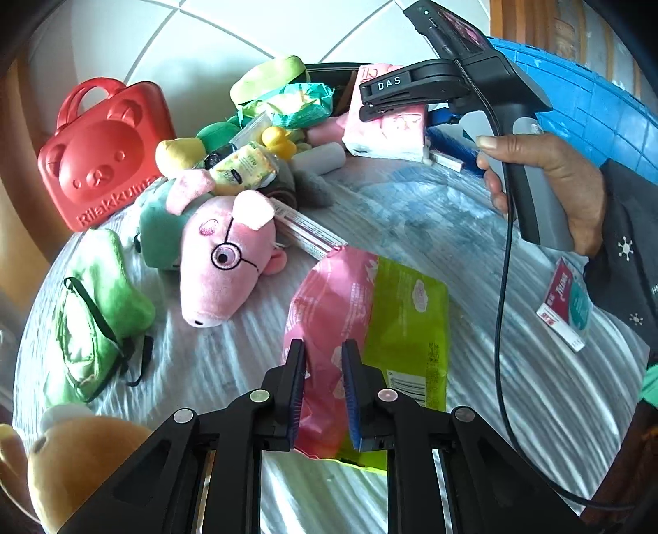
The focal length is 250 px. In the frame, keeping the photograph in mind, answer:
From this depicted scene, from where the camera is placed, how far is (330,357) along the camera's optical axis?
0.12 m

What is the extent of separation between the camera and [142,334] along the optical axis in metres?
0.20

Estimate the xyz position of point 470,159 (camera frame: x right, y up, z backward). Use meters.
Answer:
(0.280, 0.233, -0.385)

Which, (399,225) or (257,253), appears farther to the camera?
(399,225)

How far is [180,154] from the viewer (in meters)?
0.30

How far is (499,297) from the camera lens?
0.20m

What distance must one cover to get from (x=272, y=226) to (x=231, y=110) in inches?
20.34

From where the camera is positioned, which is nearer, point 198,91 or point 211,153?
point 211,153

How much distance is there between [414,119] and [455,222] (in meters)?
0.14

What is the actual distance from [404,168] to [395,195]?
0.340 feet

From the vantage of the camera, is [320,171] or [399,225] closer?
[399,225]

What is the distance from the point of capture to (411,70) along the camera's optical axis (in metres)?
0.12

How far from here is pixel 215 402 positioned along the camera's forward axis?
0.17 m

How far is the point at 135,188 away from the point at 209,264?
0.36 metres

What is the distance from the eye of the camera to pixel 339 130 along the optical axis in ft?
1.25

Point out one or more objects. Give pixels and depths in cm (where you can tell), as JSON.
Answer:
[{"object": "pig", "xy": [224, 263], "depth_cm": 19.4}, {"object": "pink-green pack", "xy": [370, 328]}, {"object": "table", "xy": [514, 390], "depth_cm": 15.0}]

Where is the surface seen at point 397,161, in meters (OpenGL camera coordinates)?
(0.131, 0.214, -0.406)

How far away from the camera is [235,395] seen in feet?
0.56
